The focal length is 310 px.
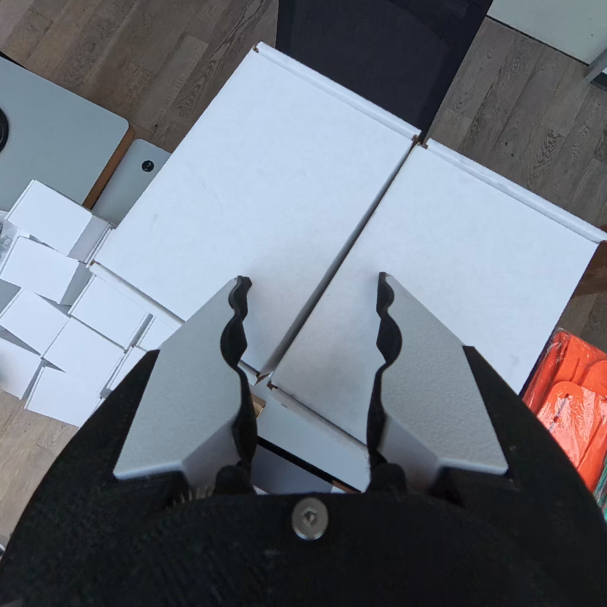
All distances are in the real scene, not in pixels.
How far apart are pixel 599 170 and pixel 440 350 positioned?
2.300 m

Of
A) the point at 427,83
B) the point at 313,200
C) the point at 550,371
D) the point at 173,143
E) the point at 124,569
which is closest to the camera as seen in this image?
the point at 124,569

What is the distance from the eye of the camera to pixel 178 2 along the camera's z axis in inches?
69.37

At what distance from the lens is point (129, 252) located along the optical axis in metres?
0.161

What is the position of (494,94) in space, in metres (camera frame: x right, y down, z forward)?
(1.066, -1.162, 1.663)

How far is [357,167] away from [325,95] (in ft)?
0.152

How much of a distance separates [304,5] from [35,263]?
851mm

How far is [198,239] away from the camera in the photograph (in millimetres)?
160

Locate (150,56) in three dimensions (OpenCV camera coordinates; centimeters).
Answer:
(-83.8, -136.2, 173.0)

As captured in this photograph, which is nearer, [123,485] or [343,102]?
[123,485]

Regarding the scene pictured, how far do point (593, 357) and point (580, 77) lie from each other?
1944 mm

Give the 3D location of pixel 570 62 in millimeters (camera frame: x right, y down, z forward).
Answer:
(1507, -1357, 1669)

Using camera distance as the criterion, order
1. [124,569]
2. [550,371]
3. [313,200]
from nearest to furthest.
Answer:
[124,569] → [313,200] → [550,371]

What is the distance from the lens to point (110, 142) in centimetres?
87.2

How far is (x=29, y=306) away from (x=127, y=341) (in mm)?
288

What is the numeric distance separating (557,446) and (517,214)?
132mm

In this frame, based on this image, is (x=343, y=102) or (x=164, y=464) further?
(x=343, y=102)

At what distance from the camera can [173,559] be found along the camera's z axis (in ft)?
0.152

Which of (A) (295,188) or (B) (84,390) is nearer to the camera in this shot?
(A) (295,188)

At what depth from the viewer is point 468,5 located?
1.864 feet

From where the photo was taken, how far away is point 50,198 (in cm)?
67.4

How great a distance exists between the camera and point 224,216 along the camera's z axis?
0.161 m

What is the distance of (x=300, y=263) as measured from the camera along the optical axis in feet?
0.508
